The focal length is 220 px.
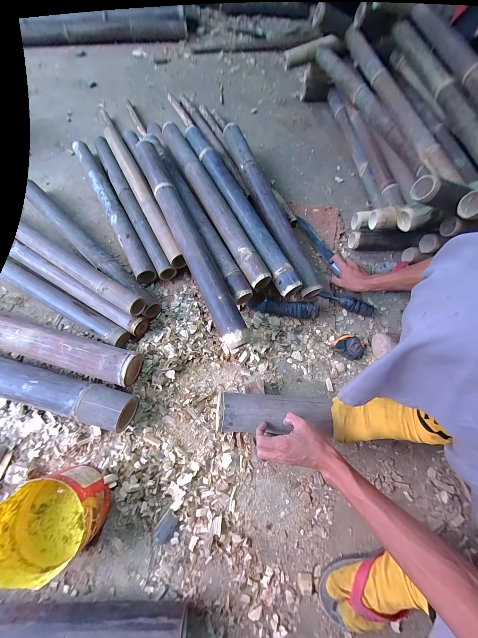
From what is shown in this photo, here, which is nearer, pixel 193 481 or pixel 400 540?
pixel 400 540

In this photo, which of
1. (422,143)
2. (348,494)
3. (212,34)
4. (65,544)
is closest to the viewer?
(348,494)

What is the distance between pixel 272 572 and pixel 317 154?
47.07 inches

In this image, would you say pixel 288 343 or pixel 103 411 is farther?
pixel 288 343

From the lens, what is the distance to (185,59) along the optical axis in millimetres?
1211

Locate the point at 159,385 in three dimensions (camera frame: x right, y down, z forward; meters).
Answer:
(-0.189, 0.159, 0.528)

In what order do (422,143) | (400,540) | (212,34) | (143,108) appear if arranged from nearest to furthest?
(400,540), (422,143), (143,108), (212,34)

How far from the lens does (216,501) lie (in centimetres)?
45.8

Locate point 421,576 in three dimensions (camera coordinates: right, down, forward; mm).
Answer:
(198, 278, 240)

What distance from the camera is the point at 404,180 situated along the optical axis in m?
0.607

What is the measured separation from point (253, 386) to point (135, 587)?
1.389 feet

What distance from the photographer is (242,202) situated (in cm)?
61.2

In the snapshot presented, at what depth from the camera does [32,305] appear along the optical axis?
606mm

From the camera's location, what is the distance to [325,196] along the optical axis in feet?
2.469

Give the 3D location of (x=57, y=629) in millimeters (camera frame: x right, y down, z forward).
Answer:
(-282, 483, 346)

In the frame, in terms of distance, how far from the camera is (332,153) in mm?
827

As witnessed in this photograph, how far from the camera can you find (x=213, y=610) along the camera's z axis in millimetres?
403

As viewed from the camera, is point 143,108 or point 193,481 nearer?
point 193,481

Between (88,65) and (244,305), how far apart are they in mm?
1510

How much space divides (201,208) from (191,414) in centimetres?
55.2

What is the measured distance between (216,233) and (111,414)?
49.1 centimetres

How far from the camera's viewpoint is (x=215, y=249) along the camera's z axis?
56.7 cm

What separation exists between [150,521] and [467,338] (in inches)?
23.51
